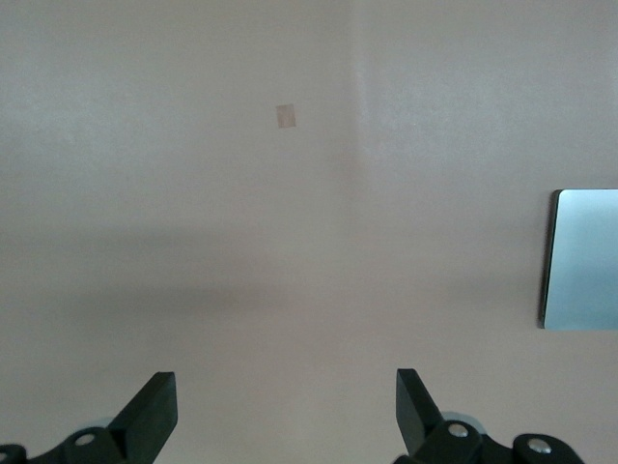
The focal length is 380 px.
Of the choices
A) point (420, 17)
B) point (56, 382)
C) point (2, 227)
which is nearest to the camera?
point (420, 17)

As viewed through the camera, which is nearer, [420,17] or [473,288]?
[420,17]

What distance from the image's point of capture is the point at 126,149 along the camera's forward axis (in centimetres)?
50.8

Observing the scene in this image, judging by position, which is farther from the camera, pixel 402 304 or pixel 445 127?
pixel 402 304

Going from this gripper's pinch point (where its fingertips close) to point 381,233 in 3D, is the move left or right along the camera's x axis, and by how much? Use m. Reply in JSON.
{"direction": "right", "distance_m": 0.110}

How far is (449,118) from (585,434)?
54.7 centimetres

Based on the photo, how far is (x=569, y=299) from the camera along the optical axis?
0.549m

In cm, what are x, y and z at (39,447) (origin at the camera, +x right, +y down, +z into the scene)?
(-42.9, 33.2, 58.6)

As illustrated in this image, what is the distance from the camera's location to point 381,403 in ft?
1.907

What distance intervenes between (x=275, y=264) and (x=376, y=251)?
0.477 ft

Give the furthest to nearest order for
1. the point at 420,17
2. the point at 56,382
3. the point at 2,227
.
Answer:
the point at 56,382
the point at 2,227
the point at 420,17

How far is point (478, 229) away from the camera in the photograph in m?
0.536

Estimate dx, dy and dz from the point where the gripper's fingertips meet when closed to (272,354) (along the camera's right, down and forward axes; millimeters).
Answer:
(-49, 116, 400)

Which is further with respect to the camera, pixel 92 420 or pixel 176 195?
pixel 92 420

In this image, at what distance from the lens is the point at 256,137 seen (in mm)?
508

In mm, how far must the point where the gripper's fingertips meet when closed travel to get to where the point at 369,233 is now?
386

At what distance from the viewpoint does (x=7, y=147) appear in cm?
50.5

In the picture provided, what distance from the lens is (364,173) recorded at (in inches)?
20.42

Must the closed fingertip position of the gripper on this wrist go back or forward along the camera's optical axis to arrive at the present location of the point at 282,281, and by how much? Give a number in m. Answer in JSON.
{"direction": "forward", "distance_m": 0.380}

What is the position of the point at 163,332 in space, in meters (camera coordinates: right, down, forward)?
(-0.221, 0.143, 0.555)

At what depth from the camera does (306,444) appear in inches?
23.31

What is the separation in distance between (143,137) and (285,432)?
0.488 meters

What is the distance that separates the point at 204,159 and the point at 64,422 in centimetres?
46.8

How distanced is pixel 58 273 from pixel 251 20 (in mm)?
444

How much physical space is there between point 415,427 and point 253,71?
0.479m

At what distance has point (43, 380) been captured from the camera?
56.6cm

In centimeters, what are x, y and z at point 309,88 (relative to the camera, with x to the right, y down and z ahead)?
(-0.3, -19.7, 49.8)
